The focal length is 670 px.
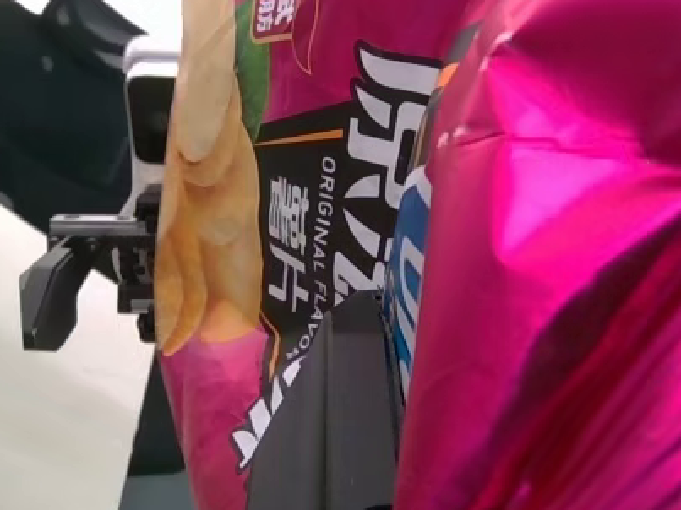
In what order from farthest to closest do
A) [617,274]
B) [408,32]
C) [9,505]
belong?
[9,505] > [408,32] > [617,274]

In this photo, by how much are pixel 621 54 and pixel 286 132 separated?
0.064m

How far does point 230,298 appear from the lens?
0.139m

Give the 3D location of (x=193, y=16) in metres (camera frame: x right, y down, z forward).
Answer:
(-0.030, -0.049, 0.136)

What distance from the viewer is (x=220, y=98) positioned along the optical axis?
0.130 meters

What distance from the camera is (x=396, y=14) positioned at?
0.098 m

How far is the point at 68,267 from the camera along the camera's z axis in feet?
0.787

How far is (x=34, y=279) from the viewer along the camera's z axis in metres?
0.222

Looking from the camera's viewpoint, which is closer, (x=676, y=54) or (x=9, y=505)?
(x=676, y=54)

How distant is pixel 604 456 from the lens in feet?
0.227

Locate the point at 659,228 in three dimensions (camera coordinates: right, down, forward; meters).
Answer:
(0.035, -0.003, 0.073)

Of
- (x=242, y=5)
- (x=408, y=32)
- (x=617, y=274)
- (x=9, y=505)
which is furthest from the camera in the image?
(x=9, y=505)

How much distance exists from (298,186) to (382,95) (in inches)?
1.21

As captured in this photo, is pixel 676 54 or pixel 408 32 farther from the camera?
pixel 408 32

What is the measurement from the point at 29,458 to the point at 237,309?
0.354m

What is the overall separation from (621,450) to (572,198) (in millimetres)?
29

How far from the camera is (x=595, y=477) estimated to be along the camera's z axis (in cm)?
6.9

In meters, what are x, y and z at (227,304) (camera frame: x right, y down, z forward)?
(-0.024, 0.011, 0.140)

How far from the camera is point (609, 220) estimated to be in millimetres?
76

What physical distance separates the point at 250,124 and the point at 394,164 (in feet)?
0.099

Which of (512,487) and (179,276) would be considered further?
(179,276)

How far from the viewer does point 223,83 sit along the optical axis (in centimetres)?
12.8
